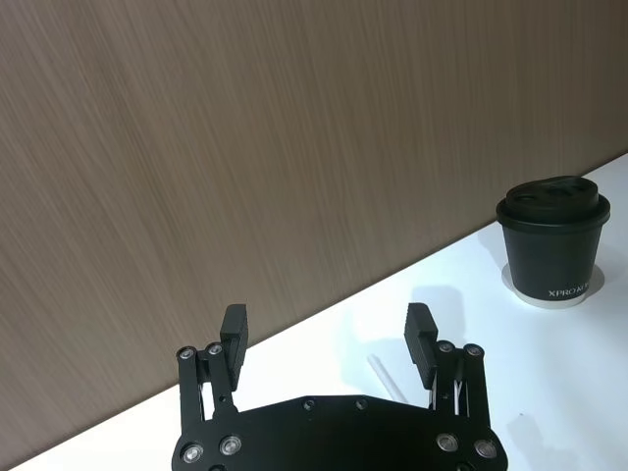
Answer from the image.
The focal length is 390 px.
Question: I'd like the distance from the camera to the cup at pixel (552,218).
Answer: About 31.7 cm.

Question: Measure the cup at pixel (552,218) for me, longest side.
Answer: around 11.9 cm

